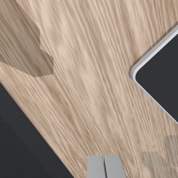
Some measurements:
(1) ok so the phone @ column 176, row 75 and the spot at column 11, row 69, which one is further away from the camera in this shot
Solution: phone @ column 176, row 75
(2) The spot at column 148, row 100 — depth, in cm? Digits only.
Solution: 22.2
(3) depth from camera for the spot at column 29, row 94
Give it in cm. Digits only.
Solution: 18.0
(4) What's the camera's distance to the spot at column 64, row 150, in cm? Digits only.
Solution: 22.7
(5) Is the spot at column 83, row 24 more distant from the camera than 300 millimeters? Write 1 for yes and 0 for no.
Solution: 0
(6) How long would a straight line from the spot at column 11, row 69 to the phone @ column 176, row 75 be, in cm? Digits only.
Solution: 15.0
